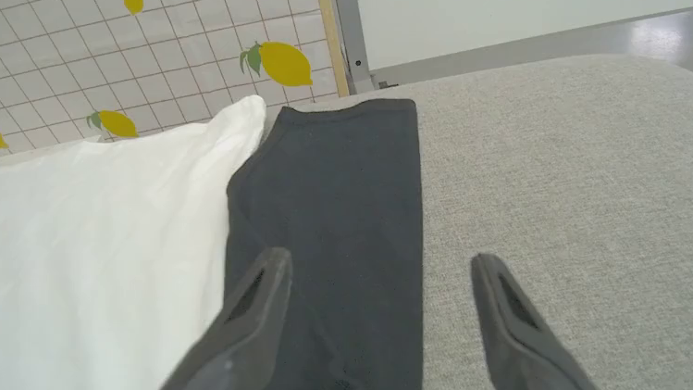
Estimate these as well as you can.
The z-distance from the camera to the lemon-patterned tiled wall seen at (3, 11) is 0.75 m.
Along the camera's viewing axis, point (251, 359) is 0.08 m out.
A string stretched from point (141, 117) to the lemon-patterned tiled wall seen at (3, 11) would measure 0.26 m.
Looking through the camera, point (397, 388) is about 0.16 m away.
From point (208, 381) to point (298, 243) it is 0.15 m.
